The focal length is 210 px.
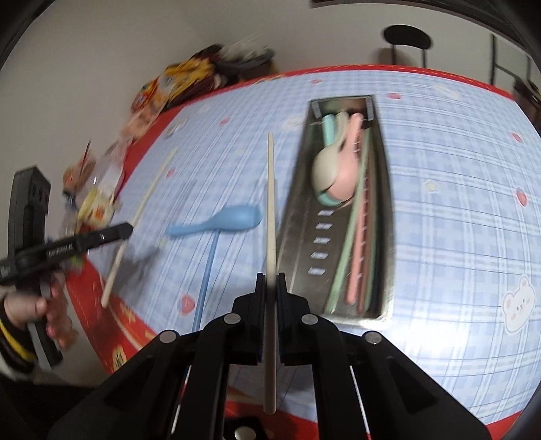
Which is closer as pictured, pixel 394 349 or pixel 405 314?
pixel 394 349

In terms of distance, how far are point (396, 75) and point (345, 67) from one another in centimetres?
13.1

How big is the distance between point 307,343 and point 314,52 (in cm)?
132.4

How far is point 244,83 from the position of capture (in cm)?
52.1

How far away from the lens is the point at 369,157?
21.3 centimetres

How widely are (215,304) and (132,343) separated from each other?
0.18 m

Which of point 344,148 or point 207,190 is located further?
point 207,190

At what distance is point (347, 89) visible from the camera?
32.2cm

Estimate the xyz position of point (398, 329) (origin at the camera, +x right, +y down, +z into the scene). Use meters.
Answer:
(0.110, 0.088, 0.135)

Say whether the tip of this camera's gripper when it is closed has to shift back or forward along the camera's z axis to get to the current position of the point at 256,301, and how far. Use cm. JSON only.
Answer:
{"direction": "back", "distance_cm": 3.5}

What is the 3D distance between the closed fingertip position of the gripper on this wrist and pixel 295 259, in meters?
0.08

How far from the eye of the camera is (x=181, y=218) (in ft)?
1.01

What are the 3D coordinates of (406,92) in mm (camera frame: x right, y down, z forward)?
(254, -245, 263)

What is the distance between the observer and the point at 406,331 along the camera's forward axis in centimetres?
13.0

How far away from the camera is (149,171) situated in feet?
1.51

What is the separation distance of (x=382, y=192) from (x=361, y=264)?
7.9cm

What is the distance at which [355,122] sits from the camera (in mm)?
249

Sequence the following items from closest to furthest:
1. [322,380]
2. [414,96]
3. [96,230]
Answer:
[322,380]
[96,230]
[414,96]

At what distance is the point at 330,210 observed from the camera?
21.5cm

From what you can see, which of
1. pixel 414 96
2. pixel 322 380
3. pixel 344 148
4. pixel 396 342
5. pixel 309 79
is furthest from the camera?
pixel 309 79

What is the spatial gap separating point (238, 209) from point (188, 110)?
0.55 metres

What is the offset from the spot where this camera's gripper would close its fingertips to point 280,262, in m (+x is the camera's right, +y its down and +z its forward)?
(0.011, 0.001, 0.079)

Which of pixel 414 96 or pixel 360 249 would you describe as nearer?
pixel 360 249

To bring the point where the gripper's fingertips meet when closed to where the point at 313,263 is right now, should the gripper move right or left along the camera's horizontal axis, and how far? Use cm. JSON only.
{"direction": "right", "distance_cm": 4.2}

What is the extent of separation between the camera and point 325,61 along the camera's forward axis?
35.25 inches

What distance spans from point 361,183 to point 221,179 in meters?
0.21

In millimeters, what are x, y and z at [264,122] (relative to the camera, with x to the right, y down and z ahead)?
(-9, -192, 354)
